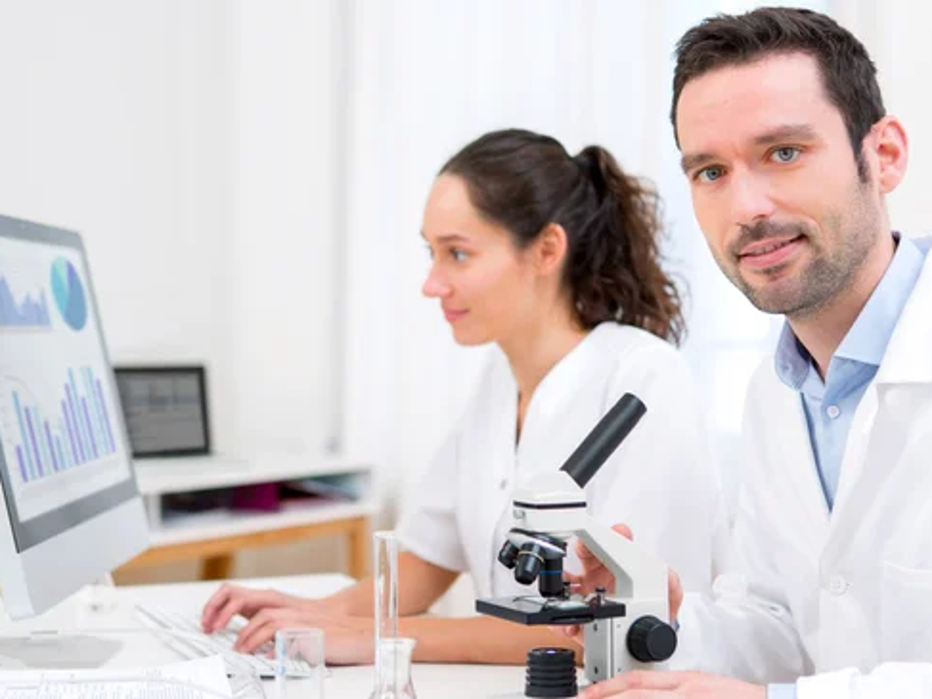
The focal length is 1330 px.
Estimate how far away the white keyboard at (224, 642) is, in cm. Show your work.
Edges: (137, 612), (306, 667)
Physical size ≈ 20.3 cm
Size in the image = √((306 − 137)² + (667 − 612)²) = 178 px
Distance from the camera = focal length × physical size / size in the image = 1330 × 20.3 / 178 = 151.7 cm
